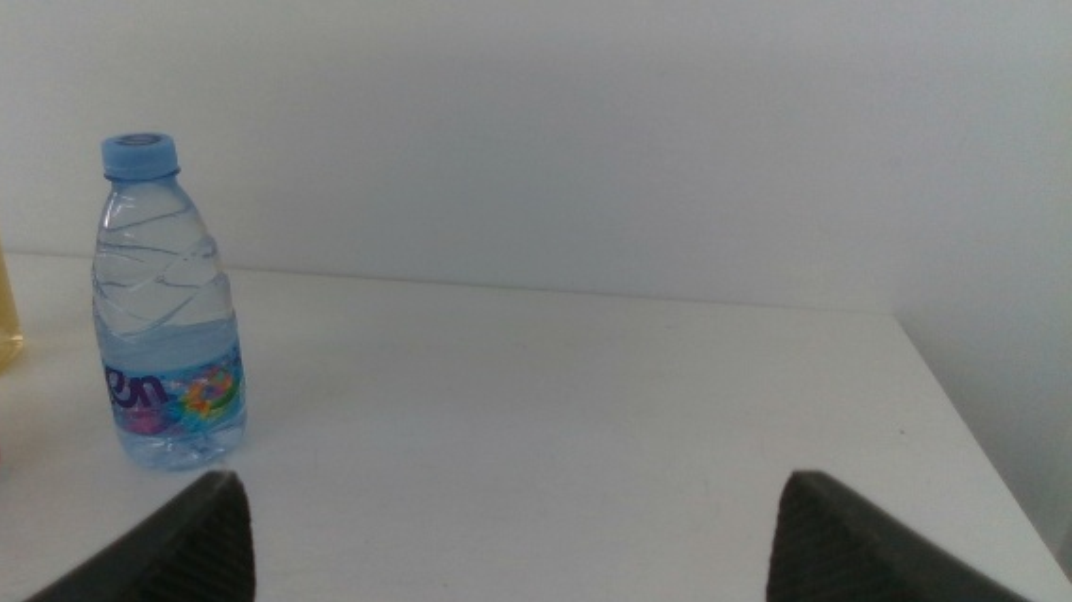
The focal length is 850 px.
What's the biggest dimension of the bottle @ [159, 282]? Somewhere around 0.168 meters.
